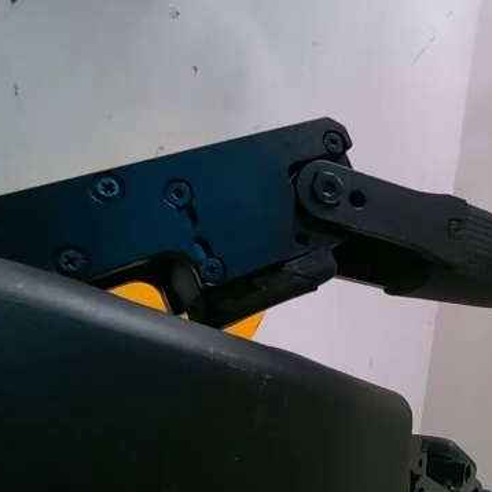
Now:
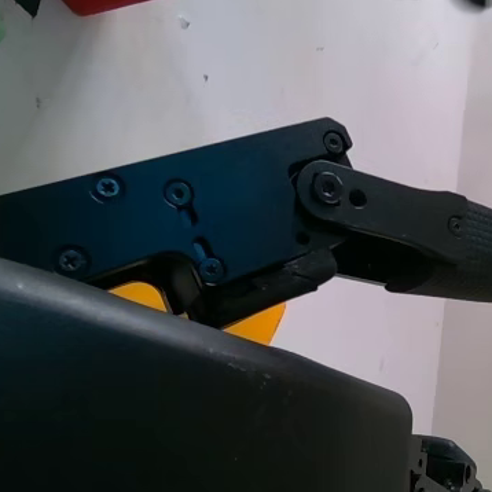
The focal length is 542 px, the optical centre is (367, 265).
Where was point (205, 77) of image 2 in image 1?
[194, 68]
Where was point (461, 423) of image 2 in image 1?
[450, 425]
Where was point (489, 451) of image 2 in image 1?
[478, 454]
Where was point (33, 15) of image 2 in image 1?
[13, 0]
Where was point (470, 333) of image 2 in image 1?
[463, 334]
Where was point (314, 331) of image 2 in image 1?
[302, 330]
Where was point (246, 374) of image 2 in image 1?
on the gripper
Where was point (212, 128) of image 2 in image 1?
[202, 121]
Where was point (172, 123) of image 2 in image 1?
[160, 115]
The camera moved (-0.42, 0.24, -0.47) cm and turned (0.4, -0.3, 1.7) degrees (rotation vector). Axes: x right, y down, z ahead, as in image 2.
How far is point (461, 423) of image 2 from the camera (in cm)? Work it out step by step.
In image 1: (450, 425)
Lens distortion: small
Corrected for the turn = (450, 425) rotated by (-0.4, 0.3, -1.7) degrees = (458, 427)
Parallax in y = 427 - 423 = 4 px, too small to triangulate
Estimated depth ≈ 63.7 cm
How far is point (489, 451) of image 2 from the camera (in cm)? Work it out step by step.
In image 1: (478, 454)
Lens distortion: small
Corrected for the turn = (478, 454) rotated by (-0.4, 0.3, -1.7) degrees = (487, 455)
Parallax in y = 455 - 451 = 4 px, too small to triangulate
Estimated depth ≈ 62.0 cm
